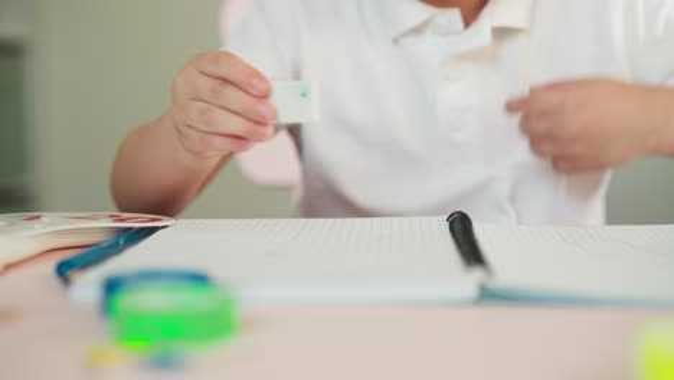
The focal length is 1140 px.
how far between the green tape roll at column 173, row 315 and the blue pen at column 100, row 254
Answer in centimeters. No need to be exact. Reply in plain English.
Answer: 13 centimeters or so.
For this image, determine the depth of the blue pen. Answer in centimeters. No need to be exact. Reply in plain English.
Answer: Its depth is about 50 centimeters.
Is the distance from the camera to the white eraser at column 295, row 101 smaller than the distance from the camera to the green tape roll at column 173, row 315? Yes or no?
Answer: No
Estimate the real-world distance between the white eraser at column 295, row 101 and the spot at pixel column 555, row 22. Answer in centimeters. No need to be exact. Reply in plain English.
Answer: 26 centimeters
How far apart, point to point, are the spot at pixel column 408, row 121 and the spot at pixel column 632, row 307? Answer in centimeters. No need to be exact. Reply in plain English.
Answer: It comes to 40 centimeters.
